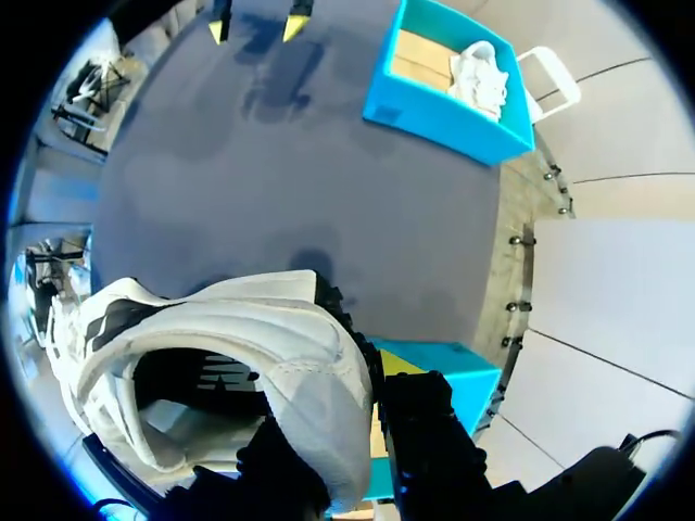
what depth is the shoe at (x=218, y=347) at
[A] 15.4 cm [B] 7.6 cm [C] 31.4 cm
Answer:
[B]
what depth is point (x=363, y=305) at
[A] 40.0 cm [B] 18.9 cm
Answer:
[A]
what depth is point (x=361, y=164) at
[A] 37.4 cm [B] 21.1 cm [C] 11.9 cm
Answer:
[A]
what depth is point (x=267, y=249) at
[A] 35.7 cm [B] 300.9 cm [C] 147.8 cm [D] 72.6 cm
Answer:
[A]
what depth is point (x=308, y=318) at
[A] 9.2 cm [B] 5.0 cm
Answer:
[A]
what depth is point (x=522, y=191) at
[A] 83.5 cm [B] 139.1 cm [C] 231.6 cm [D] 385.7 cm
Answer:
[B]
